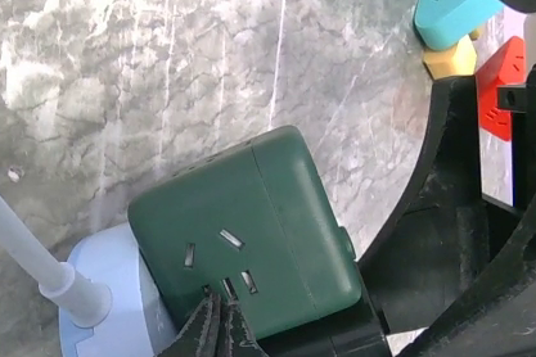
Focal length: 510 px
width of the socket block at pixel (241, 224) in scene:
5.5 centimeters
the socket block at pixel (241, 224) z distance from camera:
14.3 centimeters
